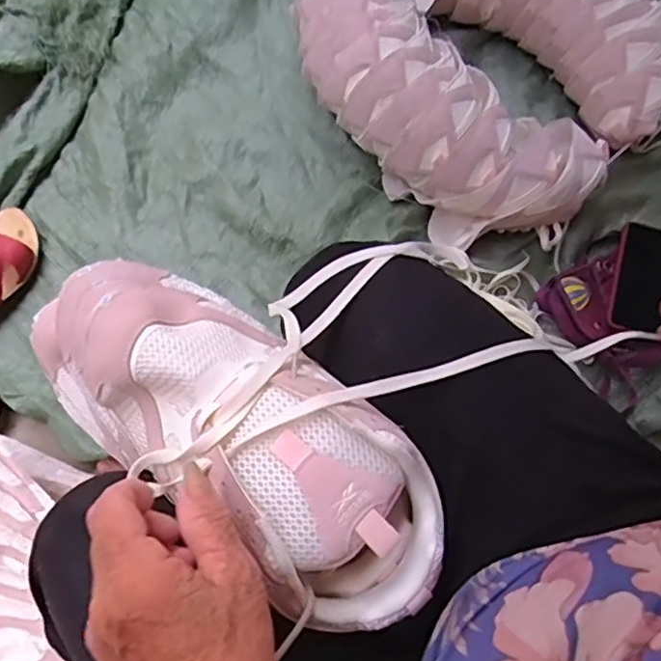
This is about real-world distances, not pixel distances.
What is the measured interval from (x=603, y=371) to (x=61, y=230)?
2.452ft

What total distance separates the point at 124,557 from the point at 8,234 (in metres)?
0.71

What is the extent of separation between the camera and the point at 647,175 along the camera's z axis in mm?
928

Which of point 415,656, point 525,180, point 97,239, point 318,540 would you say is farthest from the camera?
point 97,239

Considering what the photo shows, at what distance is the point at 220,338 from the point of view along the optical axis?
1.219 ft

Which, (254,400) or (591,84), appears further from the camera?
(591,84)

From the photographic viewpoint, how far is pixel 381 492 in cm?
33.3

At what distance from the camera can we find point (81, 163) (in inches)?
35.01

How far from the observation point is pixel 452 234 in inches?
34.90

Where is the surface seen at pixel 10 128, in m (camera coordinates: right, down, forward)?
(-0.448, -0.281, 0.887)

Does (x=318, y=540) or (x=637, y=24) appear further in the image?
(x=637, y=24)

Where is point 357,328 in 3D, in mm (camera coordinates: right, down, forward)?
(17, -1, 402)

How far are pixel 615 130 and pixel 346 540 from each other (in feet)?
2.56

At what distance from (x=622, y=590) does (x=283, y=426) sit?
0.619ft

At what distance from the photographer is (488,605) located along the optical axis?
34.8 cm

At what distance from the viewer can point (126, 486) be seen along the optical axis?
28.7cm

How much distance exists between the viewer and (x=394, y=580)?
1.094 feet

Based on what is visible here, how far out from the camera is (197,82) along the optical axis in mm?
943

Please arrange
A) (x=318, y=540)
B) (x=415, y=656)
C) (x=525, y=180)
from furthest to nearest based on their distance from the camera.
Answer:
(x=525, y=180) > (x=415, y=656) > (x=318, y=540)

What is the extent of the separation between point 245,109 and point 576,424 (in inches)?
28.02

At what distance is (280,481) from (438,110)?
0.59 m

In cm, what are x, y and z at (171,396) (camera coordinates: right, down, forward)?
(-9.0, 3.7, 35.5)
